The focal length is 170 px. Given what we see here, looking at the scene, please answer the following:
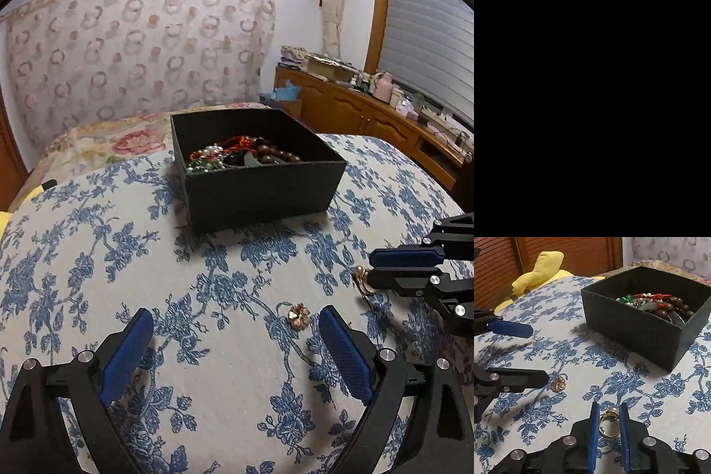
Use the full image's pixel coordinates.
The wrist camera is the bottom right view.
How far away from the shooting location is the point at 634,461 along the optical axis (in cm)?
6.2

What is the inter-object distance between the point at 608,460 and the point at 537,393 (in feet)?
0.32

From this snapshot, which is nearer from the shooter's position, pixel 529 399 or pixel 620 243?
pixel 529 399

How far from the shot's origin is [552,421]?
0.465 ft

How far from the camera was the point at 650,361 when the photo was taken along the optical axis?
17.2 cm

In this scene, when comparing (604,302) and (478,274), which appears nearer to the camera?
(604,302)

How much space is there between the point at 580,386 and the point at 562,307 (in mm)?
174

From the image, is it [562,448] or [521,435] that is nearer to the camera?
[562,448]

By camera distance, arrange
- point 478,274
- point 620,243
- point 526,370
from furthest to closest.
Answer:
point 620,243 > point 478,274 > point 526,370

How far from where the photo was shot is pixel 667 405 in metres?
0.13

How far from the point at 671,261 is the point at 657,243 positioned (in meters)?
0.28

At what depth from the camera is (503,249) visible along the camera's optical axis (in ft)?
2.12

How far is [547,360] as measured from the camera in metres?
0.20

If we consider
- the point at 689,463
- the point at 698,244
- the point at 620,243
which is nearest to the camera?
the point at 689,463

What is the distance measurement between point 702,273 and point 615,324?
1.98 metres

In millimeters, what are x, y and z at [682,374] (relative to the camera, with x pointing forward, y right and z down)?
(155, 90, 18)

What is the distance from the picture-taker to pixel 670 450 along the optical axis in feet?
0.20

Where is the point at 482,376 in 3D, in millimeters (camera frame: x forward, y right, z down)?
(103, -80, 13)

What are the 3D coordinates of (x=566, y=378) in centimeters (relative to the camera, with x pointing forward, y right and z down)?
(17.4, -2.7, 2.3)

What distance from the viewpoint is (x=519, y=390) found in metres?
0.13

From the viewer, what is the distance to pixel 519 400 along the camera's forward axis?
0.537 ft

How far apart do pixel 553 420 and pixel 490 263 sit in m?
0.85

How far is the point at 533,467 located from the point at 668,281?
26.4 centimetres
